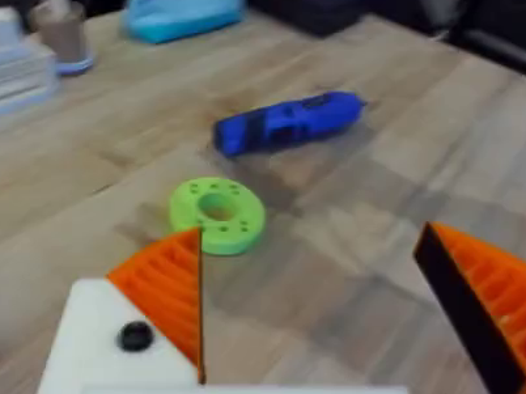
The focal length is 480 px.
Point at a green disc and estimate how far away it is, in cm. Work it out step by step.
Pixel: (213, 203)
Edges: (180, 186), (256, 242)
Apparent size = √((256 - 180)² + (242 - 186)²) = 94 px
Physical size ≈ 8.9 cm
Depth = focal length · physical size / apparent size = 480 · 8.9 / 94 = 45.4 cm
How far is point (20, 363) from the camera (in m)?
0.325
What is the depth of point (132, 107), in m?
0.569
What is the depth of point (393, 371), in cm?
36.1
